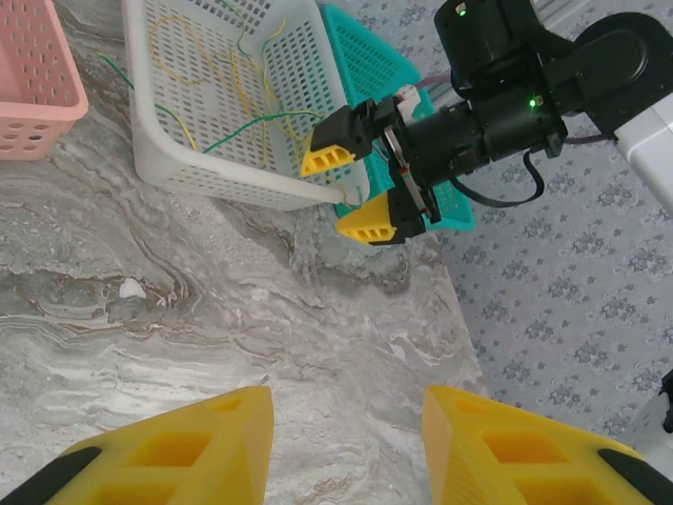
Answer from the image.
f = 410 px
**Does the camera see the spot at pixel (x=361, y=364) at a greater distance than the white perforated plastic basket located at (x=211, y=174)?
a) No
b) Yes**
b)

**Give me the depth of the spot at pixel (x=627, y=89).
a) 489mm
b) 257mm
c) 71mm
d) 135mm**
b)

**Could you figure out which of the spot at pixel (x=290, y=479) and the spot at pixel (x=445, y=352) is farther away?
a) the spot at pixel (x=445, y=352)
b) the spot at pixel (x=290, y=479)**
a)

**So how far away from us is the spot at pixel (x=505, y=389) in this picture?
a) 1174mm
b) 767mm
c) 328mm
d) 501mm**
b)

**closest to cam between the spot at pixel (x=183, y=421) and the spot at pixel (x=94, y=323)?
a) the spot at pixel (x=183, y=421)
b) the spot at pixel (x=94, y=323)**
a)

